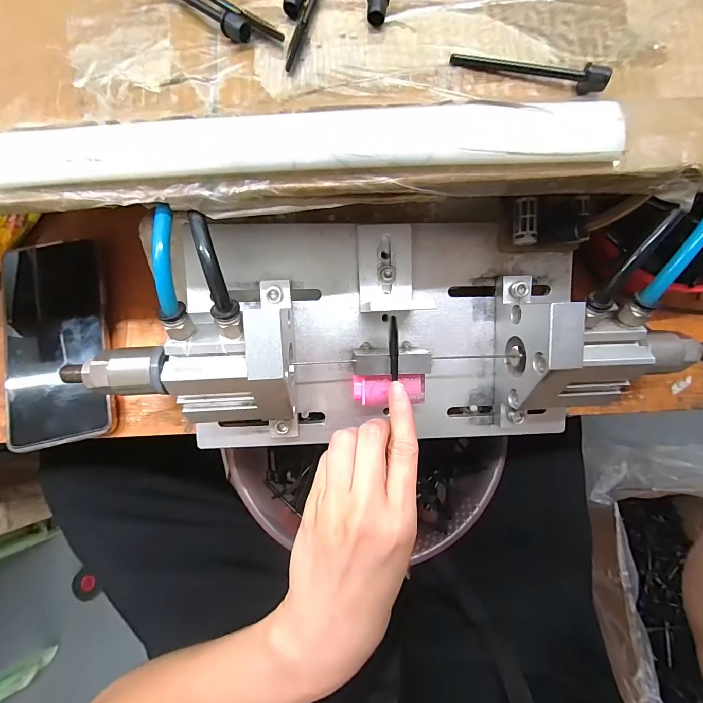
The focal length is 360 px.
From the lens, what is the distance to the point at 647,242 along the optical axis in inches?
7.20

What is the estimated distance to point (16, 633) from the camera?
3.091 ft

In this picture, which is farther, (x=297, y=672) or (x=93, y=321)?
(x=93, y=321)

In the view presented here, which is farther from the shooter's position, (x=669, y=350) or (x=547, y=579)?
(x=547, y=579)

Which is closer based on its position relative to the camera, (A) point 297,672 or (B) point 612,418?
(A) point 297,672

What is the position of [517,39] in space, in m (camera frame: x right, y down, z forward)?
(0.085, -0.159, 0.184)

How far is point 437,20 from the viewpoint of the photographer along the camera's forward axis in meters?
0.186

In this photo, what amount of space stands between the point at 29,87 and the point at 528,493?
0.562 meters

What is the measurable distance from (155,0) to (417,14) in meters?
0.138

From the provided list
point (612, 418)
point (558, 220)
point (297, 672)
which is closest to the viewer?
point (297, 672)

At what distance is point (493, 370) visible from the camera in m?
0.268

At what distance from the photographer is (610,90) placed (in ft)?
0.595

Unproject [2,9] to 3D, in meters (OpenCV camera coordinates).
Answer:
(-0.185, -0.181, 0.191)

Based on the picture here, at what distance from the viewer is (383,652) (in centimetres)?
30.7

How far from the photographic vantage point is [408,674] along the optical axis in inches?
11.33

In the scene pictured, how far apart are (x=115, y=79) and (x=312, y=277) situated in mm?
144

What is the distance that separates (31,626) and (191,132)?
1.375 m

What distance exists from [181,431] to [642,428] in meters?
0.742

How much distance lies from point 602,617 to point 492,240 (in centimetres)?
64.7

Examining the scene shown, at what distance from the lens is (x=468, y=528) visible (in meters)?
0.429

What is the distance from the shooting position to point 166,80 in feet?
0.597

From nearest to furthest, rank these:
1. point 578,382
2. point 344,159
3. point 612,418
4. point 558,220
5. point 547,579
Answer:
1. point 344,159
2. point 578,382
3. point 558,220
4. point 547,579
5. point 612,418

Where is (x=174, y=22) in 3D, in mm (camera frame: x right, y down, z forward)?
(-92, -172, 188)
